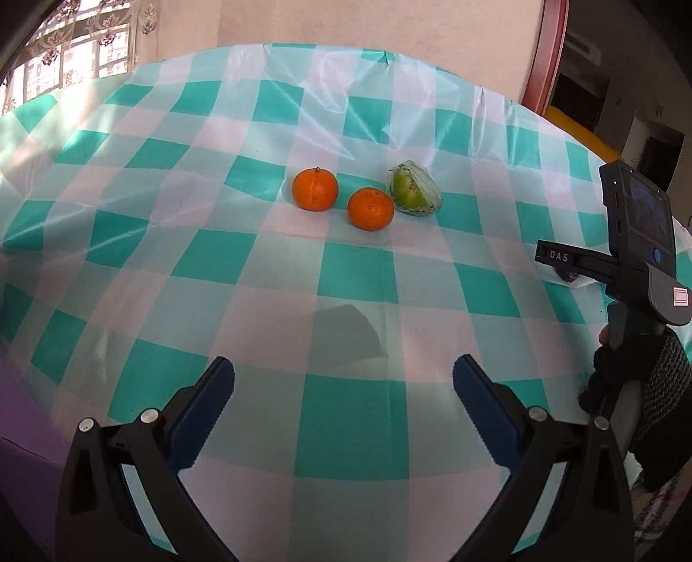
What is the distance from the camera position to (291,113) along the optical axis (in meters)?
0.265

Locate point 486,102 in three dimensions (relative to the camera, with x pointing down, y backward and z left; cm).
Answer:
(-24.0, -25.5, -18.7)

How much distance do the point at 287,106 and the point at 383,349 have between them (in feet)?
0.939

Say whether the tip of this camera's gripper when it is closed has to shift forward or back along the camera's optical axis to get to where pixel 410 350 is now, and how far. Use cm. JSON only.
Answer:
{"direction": "forward", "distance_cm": 2.8}

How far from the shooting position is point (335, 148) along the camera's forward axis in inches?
11.22

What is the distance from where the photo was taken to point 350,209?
0.226m

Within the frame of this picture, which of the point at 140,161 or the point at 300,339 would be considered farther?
the point at 140,161

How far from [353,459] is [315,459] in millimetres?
19

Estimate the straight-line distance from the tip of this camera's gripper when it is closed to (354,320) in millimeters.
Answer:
41

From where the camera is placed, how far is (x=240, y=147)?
25.6 centimetres

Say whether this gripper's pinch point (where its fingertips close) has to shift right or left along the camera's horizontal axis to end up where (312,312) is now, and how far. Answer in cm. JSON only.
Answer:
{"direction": "left", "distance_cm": 2.1}

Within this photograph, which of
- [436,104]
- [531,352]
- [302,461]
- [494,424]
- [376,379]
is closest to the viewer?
[494,424]

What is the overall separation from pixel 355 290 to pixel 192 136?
0.252 metres

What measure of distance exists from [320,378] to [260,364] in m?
0.035

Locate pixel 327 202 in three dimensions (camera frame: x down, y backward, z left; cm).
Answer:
(-7.5, -23.9, 1.7)

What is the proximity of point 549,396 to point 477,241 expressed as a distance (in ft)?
0.573

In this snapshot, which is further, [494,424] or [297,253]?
[297,253]

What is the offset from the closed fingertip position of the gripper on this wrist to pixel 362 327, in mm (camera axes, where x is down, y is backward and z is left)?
(-7, -35, -11)

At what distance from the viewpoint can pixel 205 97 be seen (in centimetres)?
24.1

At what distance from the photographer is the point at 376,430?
0.400 ft

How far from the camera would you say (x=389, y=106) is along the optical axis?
265 mm

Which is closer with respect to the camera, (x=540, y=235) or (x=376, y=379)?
(x=376, y=379)

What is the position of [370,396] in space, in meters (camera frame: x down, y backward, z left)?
(0.061, -0.135, -0.013)

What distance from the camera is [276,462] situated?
103 mm

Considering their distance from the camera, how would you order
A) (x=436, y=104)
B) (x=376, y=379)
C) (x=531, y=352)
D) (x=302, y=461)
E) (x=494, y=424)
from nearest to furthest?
(x=494, y=424)
(x=302, y=461)
(x=376, y=379)
(x=531, y=352)
(x=436, y=104)

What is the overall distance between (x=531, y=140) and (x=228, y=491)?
1.531ft

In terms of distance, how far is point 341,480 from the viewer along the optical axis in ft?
0.334
